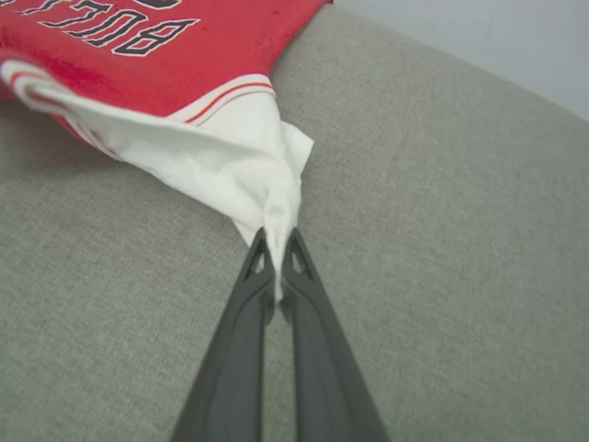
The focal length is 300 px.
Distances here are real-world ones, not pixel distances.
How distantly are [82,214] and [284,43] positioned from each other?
205mm

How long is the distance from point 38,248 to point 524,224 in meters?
0.31

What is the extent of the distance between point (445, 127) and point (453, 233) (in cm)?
9.5

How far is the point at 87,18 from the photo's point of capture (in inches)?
8.53

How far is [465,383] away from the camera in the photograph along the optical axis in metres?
0.17

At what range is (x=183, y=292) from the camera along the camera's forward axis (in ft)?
0.51

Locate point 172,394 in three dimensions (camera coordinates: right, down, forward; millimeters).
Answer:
(-59, 84, 140)

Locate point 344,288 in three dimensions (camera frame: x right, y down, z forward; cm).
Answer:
(2.9, 3.9, 17.5)

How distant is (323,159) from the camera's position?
20.6cm

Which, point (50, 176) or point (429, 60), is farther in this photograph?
point (429, 60)

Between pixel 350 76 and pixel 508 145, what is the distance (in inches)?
5.72

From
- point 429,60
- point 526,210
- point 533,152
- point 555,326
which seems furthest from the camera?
point 429,60

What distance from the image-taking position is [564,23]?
0.38 meters

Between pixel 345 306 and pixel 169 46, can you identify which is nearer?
pixel 345 306

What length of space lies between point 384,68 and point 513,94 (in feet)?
0.47

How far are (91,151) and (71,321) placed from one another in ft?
0.33

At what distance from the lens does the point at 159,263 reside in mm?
160

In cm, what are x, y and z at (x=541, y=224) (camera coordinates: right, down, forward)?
(18.1, 0.3, 22.6)

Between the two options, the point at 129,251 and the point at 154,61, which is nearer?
the point at 129,251

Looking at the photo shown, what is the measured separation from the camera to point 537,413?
0.17 m

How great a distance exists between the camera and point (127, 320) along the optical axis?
147 millimetres

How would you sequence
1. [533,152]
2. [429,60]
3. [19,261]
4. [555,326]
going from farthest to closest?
1. [429,60]
2. [533,152]
3. [555,326]
4. [19,261]

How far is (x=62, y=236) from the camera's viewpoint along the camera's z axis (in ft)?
0.51
